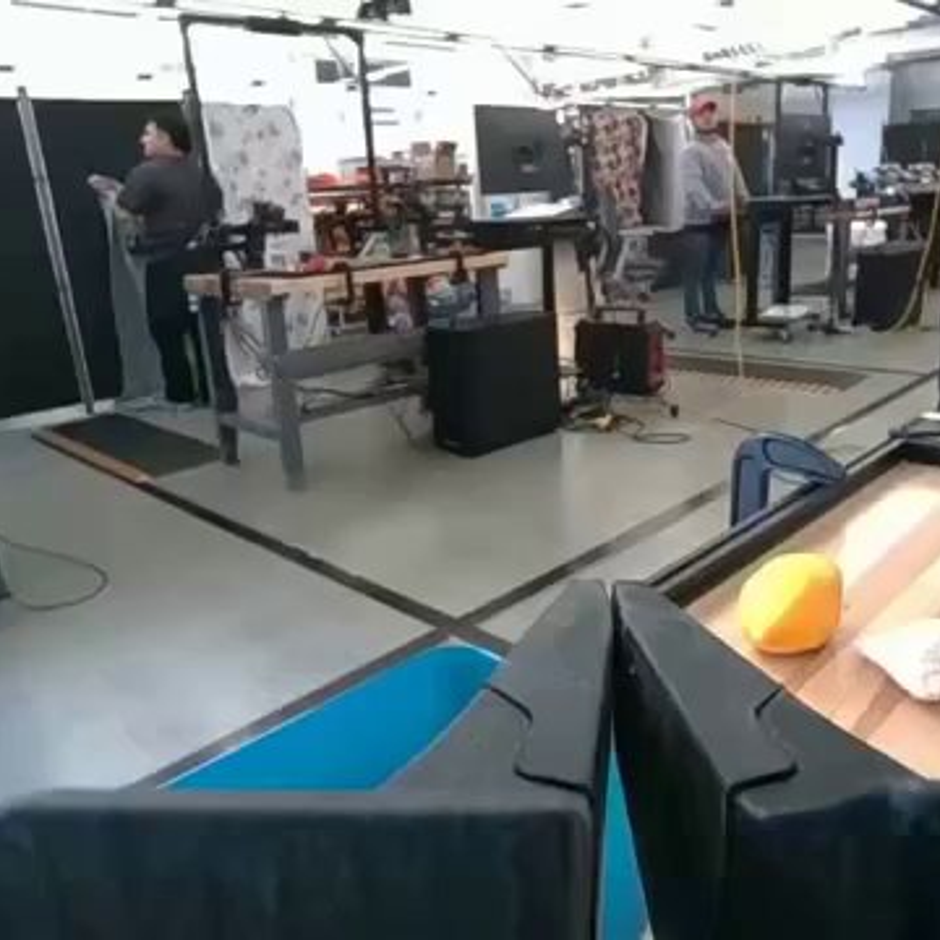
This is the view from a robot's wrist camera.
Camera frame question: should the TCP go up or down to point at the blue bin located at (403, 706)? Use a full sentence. In the camera picture, the jaws need to travel toward the blue bin located at (403, 706) by going down.
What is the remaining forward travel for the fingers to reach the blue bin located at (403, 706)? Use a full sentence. The blue bin located at (403, 706) lies ahead of the gripper tips, along the gripper axis, by 19.0 cm.
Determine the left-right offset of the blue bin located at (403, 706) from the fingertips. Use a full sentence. Seen from the wrist camera, the blue bin located at (403, 706) is offset from the fingertips by 6.5 cm left.
